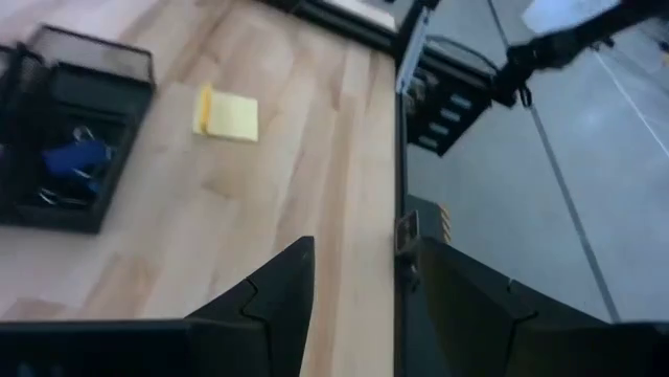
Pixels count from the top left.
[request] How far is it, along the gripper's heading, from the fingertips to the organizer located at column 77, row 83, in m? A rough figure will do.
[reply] 0.30
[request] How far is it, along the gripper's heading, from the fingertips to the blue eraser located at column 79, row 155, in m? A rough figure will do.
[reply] 0.20
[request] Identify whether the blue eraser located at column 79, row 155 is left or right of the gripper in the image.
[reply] left
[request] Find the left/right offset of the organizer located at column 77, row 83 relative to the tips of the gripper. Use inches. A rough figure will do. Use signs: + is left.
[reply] +12
